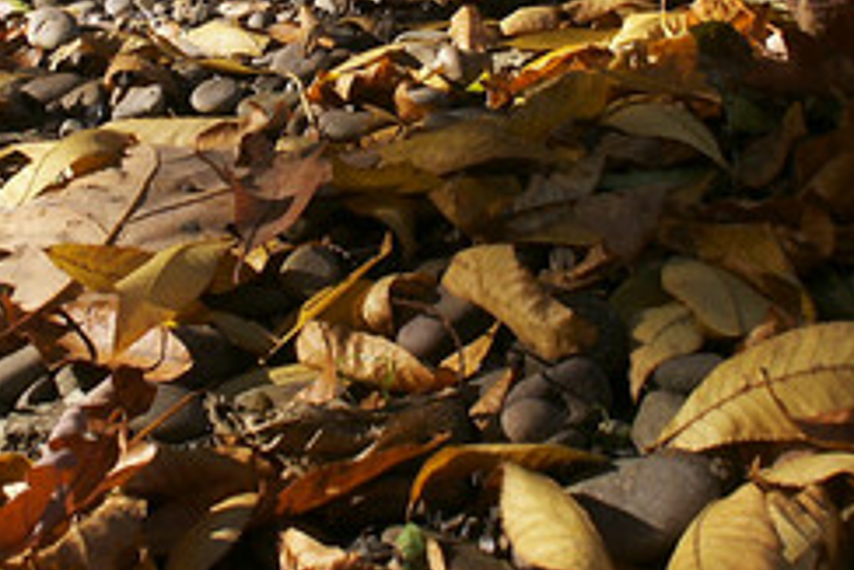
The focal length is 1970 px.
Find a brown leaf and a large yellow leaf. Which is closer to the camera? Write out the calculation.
Brown leaf: pixel (519, 302), depth ≈ 57.4 cm
Large yellow leaf: pixel (806, 386), depth ≈ 51.3 cm
Depths: 51.3 < 57.4
Closer: large yellow leaf
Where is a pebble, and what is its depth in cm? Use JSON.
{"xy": [649, 501], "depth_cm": 49.9}
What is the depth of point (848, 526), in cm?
48.4
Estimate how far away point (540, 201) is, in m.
0.62
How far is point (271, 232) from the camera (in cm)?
60.8
